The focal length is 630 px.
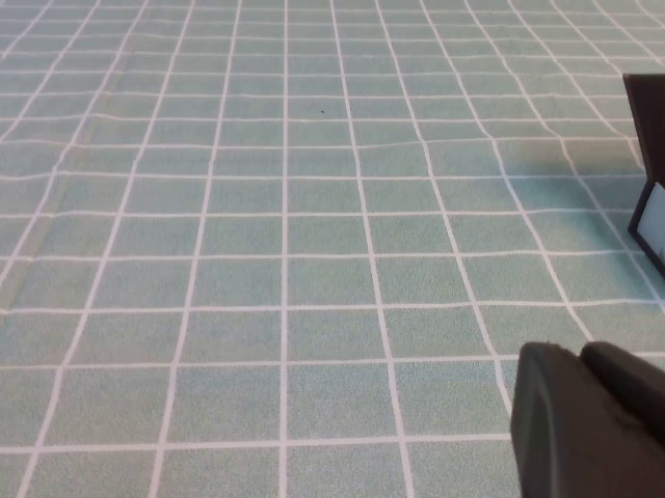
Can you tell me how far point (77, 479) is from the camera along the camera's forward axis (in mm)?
239

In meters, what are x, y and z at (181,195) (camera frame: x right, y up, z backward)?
(-0.091, 0.039, -0.386)

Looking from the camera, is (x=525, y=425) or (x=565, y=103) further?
(x=565, y=103)

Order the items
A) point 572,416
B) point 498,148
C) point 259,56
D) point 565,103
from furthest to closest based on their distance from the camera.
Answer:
1. point 259,56
2. point 565,103
3. point 498,148
4. point 572,416

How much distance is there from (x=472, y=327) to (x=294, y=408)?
98 millimetres

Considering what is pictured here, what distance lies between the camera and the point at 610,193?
0.399m

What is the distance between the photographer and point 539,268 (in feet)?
1.119

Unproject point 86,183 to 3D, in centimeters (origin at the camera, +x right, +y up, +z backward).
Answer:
(-15.0, 4.7, -39.3)

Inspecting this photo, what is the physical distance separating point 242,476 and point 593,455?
0.191 metres

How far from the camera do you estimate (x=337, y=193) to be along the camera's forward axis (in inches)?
15.45

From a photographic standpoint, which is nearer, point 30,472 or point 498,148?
point 30,472

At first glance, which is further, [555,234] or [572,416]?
[555,234]

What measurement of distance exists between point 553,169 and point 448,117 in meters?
0.093

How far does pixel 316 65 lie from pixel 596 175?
25.2 centimetres

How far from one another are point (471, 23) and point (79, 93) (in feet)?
1.242

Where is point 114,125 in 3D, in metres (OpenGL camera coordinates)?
(-0.153, 0.096, -0.452)

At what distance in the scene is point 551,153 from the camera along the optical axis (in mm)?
437

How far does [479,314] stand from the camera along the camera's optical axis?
12.31 inches

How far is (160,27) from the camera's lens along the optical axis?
60.2cm

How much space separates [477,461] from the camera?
25.0 cm

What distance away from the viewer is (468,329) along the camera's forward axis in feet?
1.000

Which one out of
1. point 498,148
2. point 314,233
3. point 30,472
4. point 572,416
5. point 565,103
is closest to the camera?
point 572,416

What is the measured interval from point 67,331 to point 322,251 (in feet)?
0.444
